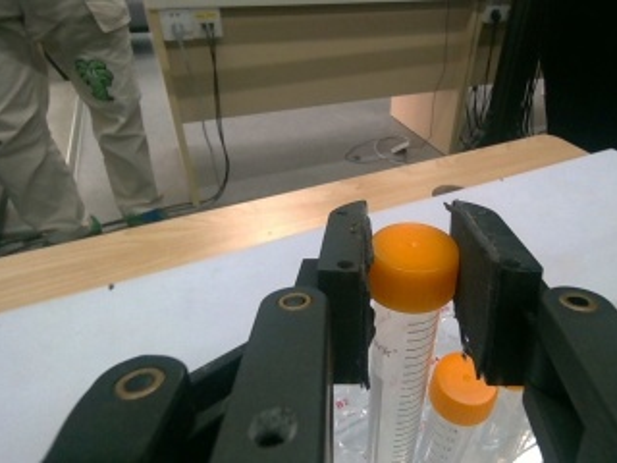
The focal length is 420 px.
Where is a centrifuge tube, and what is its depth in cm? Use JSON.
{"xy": [461, 394], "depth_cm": 12.7}
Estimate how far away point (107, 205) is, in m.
1.587
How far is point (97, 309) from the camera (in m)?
0.302
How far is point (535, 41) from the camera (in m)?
1.372
